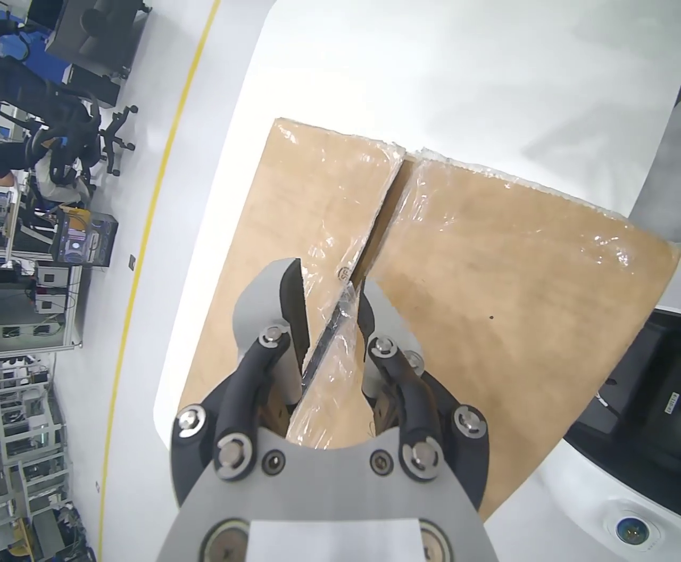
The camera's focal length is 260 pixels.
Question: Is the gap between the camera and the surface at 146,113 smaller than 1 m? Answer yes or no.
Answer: No

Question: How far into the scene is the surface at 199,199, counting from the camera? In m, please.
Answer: Seen from the camera, the surface at 199,199 lies at a depth of 1.57 m.

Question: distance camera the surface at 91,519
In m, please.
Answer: The distance from the camera to the surface at 91,519 is 2.67 m.

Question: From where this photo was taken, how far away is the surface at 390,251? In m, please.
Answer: The surface at 390,251 appears at a camera distance of 0.15 m.

